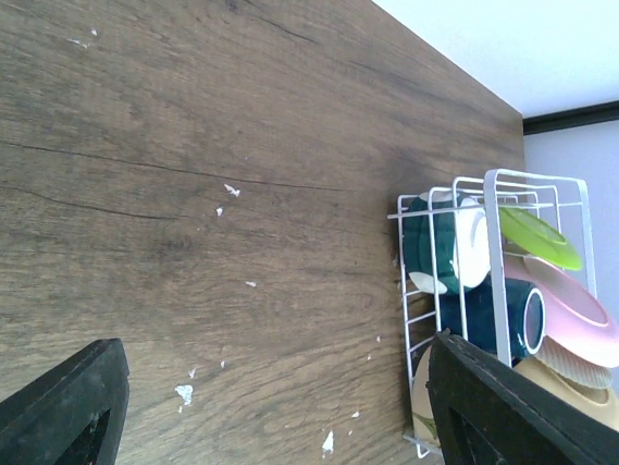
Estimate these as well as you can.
- range to the rack @ (488, 176) from gripper tips: 0.340 m.
